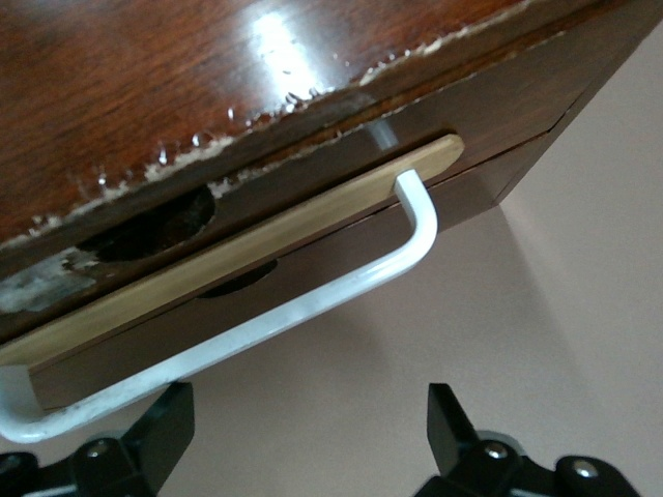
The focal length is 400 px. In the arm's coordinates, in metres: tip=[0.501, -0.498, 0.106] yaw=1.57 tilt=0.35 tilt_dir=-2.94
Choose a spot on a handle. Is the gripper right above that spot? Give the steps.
Handle: pixel (24, 424)
Where the gripper would land: (334, 385)
Offset right in the image ≈ -0.090 m
Offset up in the image ≈ -0.001 m
Image right, in the arm's axes = (cos(yaw), sin(yaw)) = (cos(1.57), sin(1.57)) = (0.001, 1.000)
Image up, in the arm's axes = (-sin(yaw), cos(yaw)) = (-1.000, 0.001)
Move = offset right × image right + offset up × image up = -0.090 × (0.001, 1.000) + (-0.001) × (-1.000, 0.001) = (0.001, -0.090) m
Goal = tip + move = (0.501, -0.498) + (0.001, -0.090) = (0.502, -0.588) m
Length of the move = √(0.001² + (-0.090)²) = 0.090 m
Lined up (within 0.02 m)? 0.090 ≥ 0.02, so no
